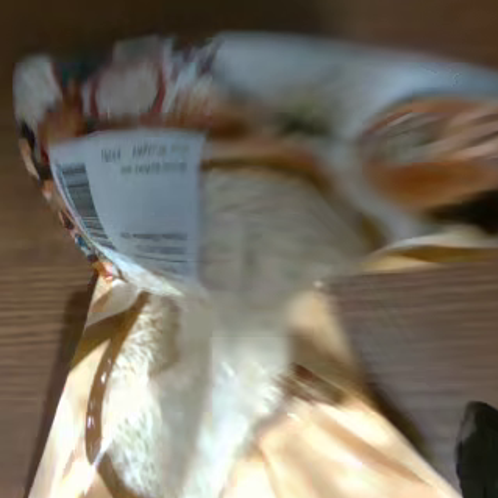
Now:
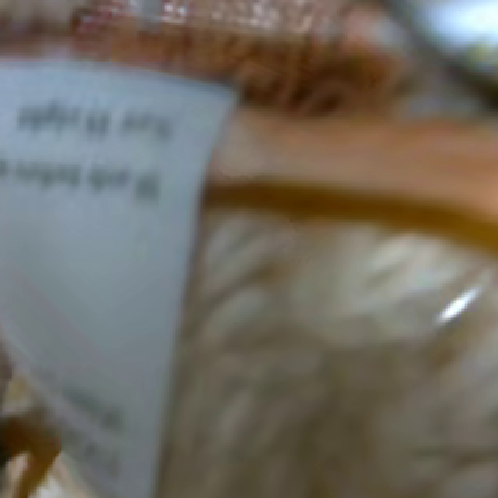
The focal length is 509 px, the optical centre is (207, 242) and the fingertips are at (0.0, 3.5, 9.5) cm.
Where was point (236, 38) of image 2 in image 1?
[202, 116]
